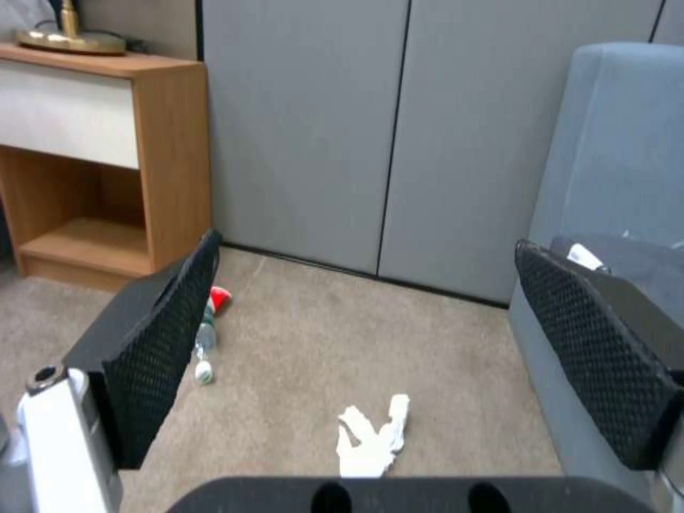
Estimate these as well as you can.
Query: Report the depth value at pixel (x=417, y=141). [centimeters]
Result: 96.8 centimeters
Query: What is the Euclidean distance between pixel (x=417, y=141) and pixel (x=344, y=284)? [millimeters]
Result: 382 millimeters
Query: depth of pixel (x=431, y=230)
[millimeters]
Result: 1037 millimeters
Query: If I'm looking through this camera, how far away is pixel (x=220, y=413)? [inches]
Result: 26.4 inches
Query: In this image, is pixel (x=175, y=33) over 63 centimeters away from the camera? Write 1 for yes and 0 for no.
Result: 1
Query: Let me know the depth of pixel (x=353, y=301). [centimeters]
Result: 100.9 centimeters
